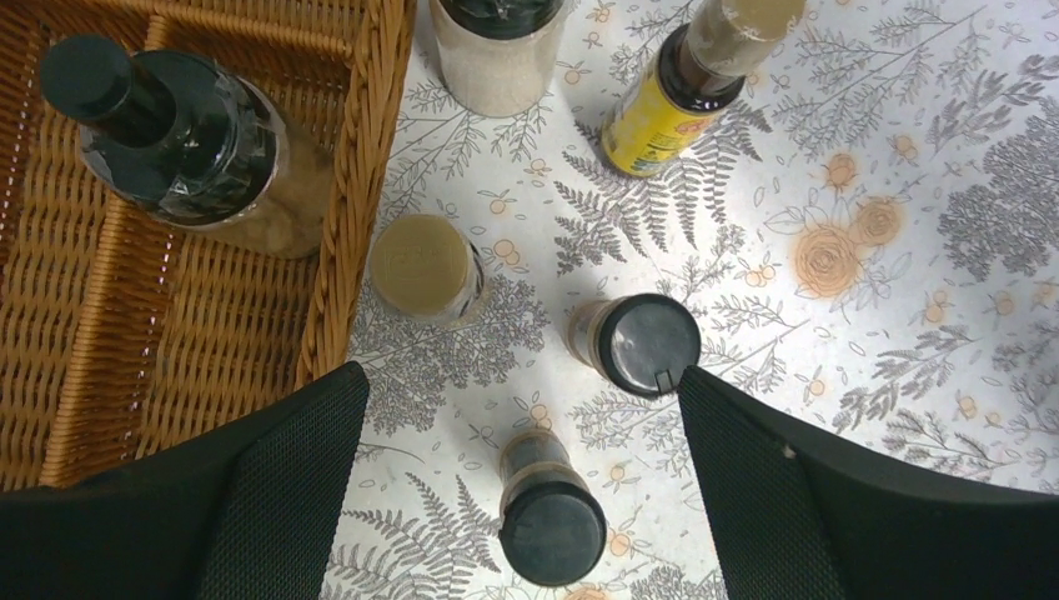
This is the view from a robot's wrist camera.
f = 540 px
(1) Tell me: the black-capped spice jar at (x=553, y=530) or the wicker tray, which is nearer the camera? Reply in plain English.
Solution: That's the black-capped spice jar.
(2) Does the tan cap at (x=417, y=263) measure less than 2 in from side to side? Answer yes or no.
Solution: yes
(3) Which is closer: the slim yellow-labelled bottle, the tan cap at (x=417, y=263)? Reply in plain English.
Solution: The tan cap is in front.
